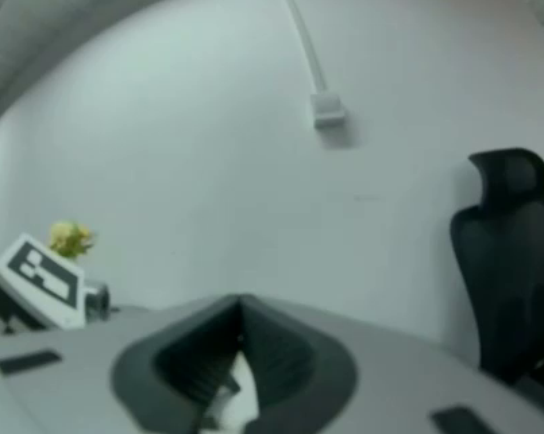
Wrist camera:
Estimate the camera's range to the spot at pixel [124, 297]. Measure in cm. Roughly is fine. I'd say 62 cm.
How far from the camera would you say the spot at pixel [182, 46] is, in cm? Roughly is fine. 59 cm from the camera.
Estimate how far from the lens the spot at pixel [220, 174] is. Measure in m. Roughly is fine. 0.58 m from the camera.
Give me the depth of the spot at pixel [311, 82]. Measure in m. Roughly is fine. 0.56 m from the camera.
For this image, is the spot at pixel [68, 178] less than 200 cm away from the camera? yes
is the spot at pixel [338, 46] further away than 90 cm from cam no
